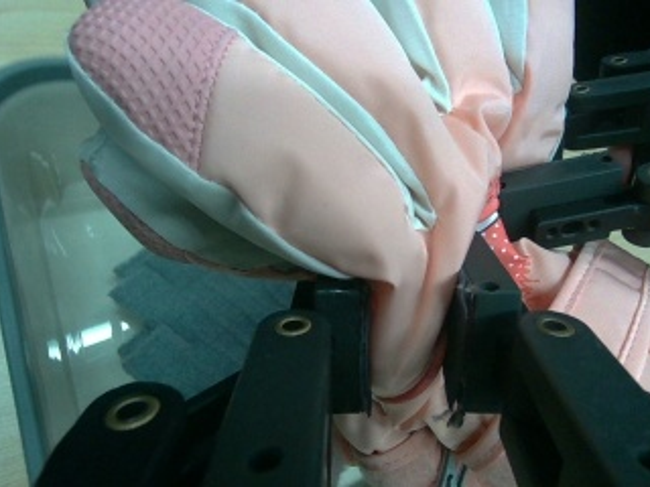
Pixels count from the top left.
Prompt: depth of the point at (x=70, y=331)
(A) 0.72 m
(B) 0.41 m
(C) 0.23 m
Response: C

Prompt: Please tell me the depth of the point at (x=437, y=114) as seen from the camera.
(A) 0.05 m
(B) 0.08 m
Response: B

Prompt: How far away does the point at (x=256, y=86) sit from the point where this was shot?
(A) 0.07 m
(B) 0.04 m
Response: A

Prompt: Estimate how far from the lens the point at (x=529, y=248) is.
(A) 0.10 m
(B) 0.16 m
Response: A

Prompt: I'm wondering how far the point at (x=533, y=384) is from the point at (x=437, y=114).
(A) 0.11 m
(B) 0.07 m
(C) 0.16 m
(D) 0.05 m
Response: D

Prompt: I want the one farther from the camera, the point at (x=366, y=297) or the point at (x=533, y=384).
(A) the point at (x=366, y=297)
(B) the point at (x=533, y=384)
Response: A

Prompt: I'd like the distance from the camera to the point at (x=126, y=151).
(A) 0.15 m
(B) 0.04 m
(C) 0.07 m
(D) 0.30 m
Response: C

